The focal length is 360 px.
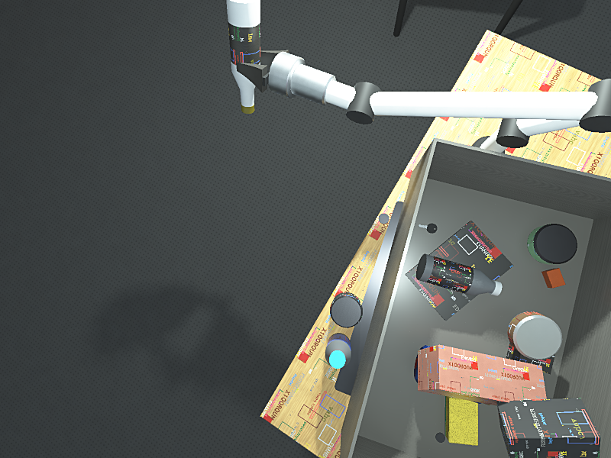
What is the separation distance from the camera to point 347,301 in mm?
714

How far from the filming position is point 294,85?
0.680m

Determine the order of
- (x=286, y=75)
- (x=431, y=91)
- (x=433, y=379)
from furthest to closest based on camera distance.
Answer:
(x=431, y=91) → (x=286, y=75) → (x=433, y=379)

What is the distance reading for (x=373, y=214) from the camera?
4.710 ft

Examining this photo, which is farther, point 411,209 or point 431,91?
point 431,91

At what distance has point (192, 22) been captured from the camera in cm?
163.5

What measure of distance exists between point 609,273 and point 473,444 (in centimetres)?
42.4

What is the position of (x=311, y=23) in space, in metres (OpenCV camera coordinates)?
(0.025, -0.904, 1.565)

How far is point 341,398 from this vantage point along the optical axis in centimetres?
78.8

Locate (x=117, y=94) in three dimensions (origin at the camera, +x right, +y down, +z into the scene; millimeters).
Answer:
(-861, -619, 1636)

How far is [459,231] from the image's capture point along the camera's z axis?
2.578 feet

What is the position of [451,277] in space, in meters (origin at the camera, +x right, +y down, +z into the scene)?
(0.294, 0.098, 0.717)

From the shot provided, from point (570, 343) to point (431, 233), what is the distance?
351 mm

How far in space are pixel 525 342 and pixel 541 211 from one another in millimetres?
295

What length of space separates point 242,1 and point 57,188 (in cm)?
143.3

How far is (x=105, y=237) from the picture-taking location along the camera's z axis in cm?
156.1

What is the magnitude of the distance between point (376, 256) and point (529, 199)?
1.132ft

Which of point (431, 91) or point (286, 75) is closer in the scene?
point (286, 75)

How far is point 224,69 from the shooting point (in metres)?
1.588

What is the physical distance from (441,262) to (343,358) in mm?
277

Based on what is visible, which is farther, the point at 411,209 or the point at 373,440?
the point at 373,440

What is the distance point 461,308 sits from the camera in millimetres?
778

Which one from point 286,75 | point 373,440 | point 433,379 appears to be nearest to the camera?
point 433,379
